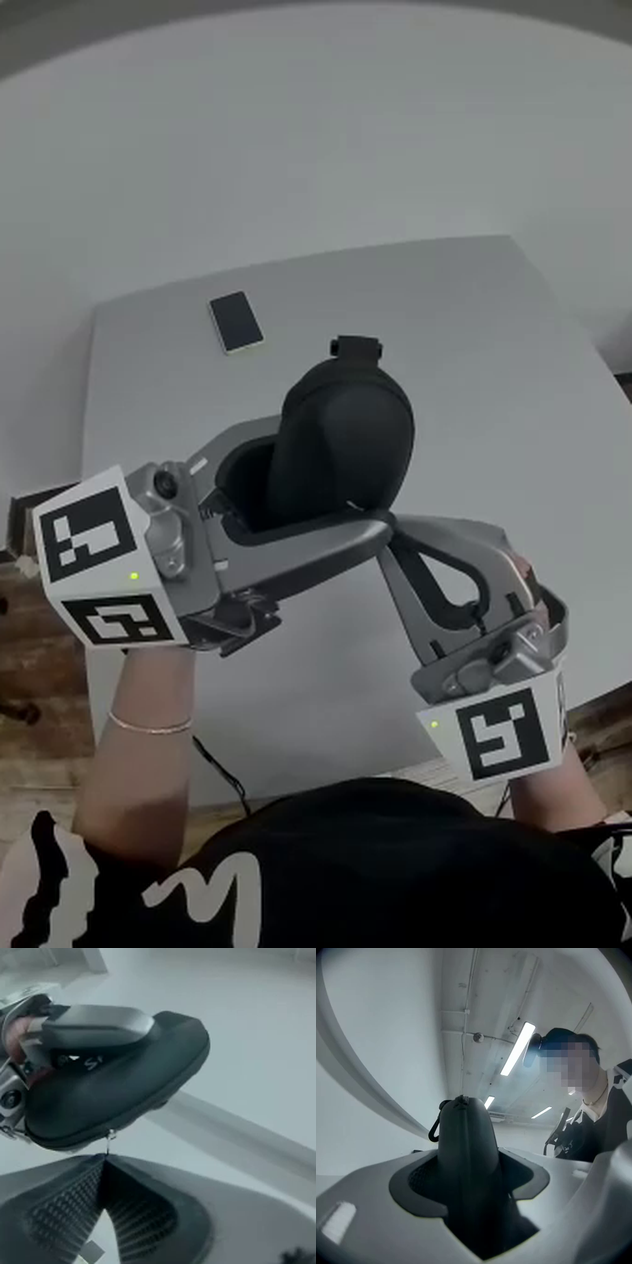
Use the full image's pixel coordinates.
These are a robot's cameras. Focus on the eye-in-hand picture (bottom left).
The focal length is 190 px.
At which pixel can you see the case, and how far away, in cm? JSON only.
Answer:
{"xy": [119, 1070], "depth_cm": 11.3}

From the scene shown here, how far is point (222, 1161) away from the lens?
0.837 metres

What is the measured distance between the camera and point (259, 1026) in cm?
95.0

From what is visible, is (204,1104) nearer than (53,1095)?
No

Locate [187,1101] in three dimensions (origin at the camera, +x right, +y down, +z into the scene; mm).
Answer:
(134, -21, 904)

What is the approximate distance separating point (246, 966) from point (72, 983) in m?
1.456

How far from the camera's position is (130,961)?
135.8 cm

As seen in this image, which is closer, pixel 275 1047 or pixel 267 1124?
pixel 267 1124

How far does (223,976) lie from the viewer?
121.0 centimetres

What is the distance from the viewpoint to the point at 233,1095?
0.811 metres

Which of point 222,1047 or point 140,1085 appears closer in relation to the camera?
point 140,1085

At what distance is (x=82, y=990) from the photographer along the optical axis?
45.42 inches

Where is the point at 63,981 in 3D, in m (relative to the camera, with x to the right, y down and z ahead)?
(-1.216, -1.652, 1.947)

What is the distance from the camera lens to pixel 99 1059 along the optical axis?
116mm

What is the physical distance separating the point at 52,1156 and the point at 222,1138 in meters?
0.782

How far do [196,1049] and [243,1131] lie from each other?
79.7 cm

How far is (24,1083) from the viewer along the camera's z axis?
0.408 feet

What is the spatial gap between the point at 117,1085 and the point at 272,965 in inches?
71.12
